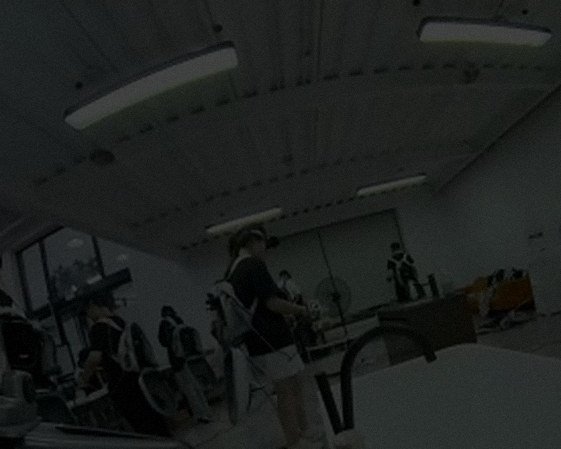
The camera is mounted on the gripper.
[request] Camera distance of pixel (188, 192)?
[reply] 4.17 m
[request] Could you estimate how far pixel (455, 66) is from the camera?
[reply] 2.81 m
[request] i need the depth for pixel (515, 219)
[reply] 3.72 m
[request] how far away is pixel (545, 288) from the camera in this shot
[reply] 2.99 m
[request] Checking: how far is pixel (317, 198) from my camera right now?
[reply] 4.73 m
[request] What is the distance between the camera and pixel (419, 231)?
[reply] 4.52 m
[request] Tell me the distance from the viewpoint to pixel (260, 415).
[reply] 2.60 m
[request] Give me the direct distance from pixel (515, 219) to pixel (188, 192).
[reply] 4.46 m
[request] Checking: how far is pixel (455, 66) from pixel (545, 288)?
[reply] 2.83 m
